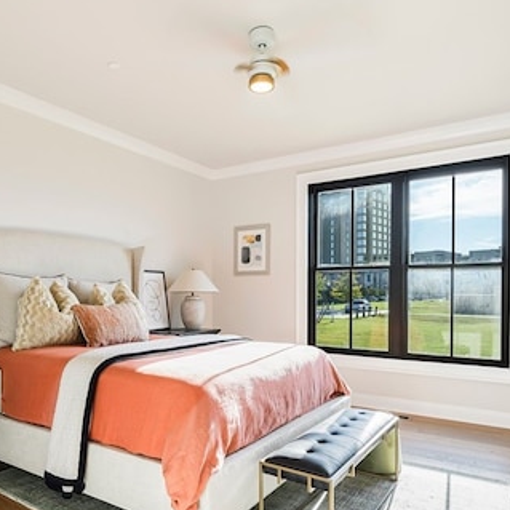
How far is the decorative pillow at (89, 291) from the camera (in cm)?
343.0
